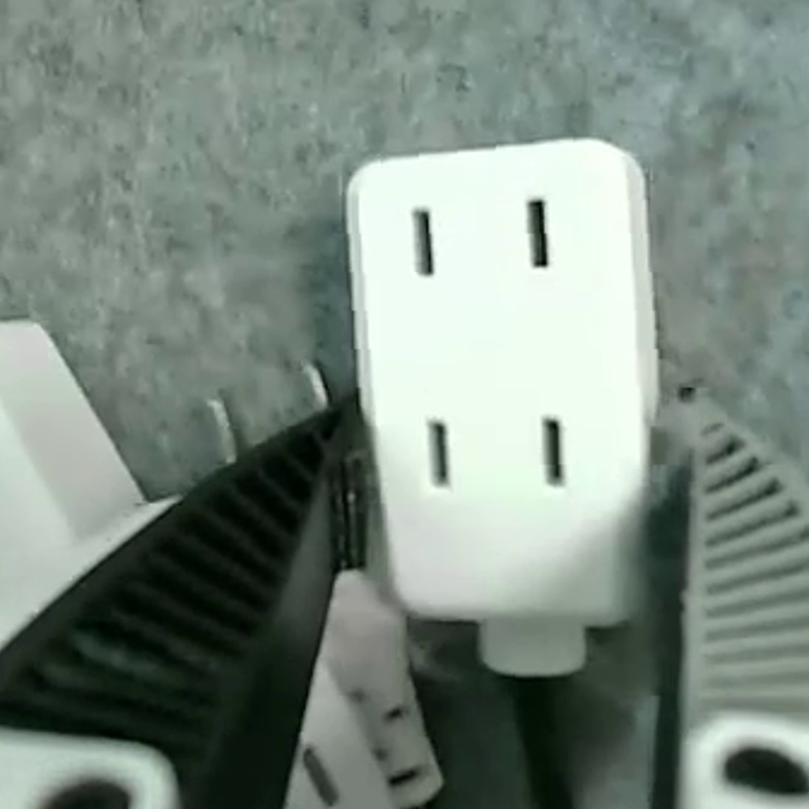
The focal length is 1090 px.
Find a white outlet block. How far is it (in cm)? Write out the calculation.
Location: (504, 343)
Edge pixels: (494, 149), (522, 623)
Apparent size = √((522 - 494)² + (623 - 149)²) = 475 px
Physical size ≈ 4.6 cm
Depth = focal length · physical size / apparent size = 1090 · 4.6 / 475 = 10.6 cm
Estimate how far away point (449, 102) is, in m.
0.119
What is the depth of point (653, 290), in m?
0.114
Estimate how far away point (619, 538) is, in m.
0.104
